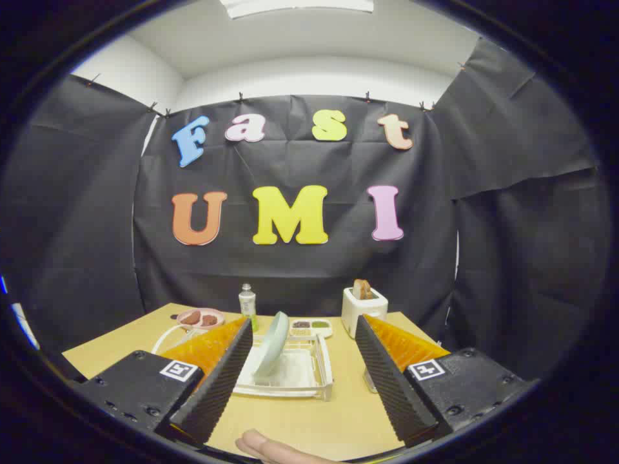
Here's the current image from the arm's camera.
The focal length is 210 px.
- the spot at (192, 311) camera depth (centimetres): 71.9
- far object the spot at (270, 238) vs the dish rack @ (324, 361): spot at (270, 238)
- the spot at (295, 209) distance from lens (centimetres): 95.2
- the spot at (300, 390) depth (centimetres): 27.7
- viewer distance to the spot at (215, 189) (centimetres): 92.9
